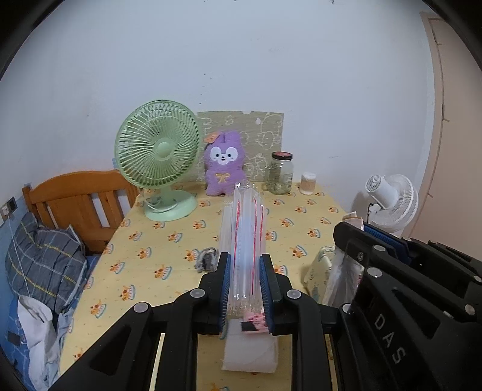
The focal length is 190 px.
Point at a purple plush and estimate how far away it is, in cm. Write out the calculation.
Pixel: (225, 154)
Edge pixels: (205, 164), (243, 162)
Span in pixels = sqrt((243 - 205)**2 + (164 - 162)**2) = 38 px
Real span ~ 12.7 cm
Depth = focal length * real span / span in pixels = 190 * 12.7 / 38 = 63.5 cm
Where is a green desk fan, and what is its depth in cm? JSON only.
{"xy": [158, 139], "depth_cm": 35.2}
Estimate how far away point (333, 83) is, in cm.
54.6
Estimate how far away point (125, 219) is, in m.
0.489
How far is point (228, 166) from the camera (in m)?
0.586
